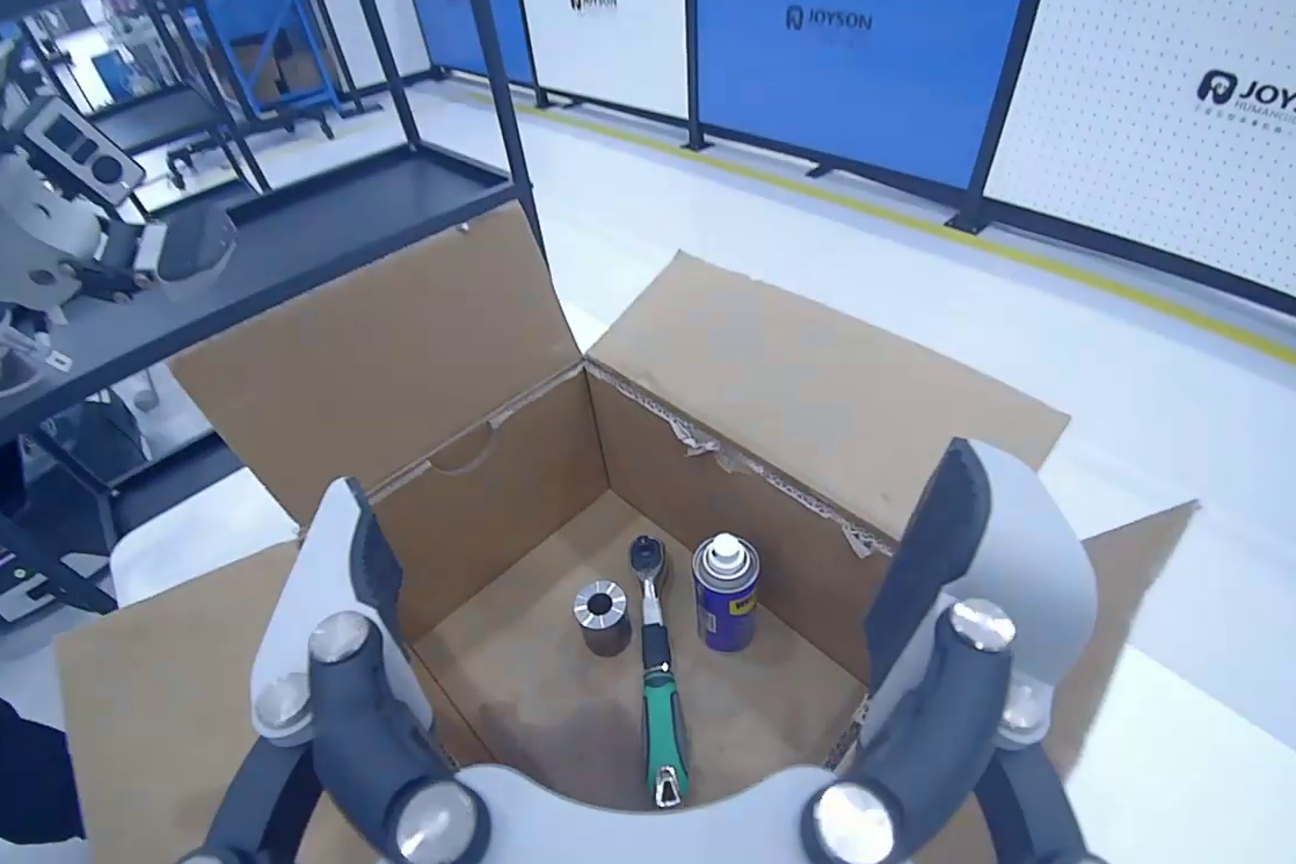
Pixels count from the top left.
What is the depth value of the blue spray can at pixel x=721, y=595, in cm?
35.2

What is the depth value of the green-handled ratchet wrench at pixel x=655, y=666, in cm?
39.4

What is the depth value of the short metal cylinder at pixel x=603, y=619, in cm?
39.1

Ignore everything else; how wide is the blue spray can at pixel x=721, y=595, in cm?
3.9

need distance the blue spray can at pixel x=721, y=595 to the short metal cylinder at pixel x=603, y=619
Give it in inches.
3.7

